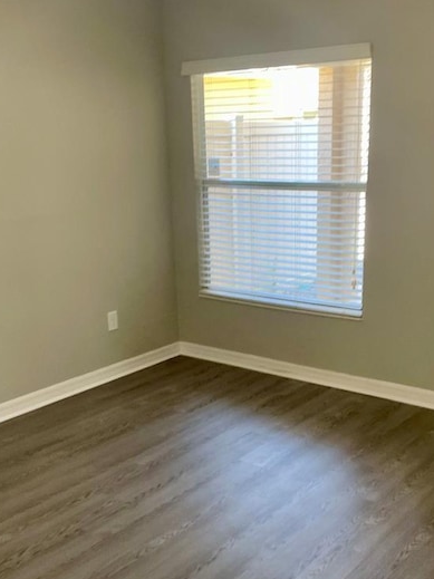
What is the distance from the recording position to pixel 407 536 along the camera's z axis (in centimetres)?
250

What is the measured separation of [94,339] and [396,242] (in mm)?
1812

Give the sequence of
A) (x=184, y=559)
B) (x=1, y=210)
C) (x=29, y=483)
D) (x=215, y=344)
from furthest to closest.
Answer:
(x=215, y=344) > (x=1, y=210) > (x=29, y=483) > (x=184, y=559)

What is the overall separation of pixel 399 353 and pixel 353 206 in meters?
0.82

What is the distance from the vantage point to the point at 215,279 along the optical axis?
4.54 meters

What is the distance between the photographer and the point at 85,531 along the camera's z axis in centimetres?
260

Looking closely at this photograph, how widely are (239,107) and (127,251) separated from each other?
1.08 meters

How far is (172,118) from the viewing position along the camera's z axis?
4429mm

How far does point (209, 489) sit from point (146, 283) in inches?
72.8

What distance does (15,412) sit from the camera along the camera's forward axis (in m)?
3.73

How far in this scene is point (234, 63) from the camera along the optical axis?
4.04 m

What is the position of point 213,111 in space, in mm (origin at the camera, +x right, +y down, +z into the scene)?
(-20, -1070, 4294)

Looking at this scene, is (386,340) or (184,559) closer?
(184,559)

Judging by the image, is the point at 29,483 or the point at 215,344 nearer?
the point at 29,483

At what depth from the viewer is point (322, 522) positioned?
260 centimetres

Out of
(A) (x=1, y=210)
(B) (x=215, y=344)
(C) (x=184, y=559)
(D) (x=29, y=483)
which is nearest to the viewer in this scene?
(C) (x=184, y=559)

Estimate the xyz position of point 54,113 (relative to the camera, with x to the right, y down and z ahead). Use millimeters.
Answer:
(-861, -928, 3770)

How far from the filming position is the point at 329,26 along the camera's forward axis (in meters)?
3.65

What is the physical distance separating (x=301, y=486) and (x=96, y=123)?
2.32 meters

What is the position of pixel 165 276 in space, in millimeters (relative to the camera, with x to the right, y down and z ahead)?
(-335, -85, 4591)

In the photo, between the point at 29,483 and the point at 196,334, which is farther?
the point at 196,334

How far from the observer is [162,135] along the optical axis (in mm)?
4439

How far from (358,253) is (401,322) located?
0.44 m
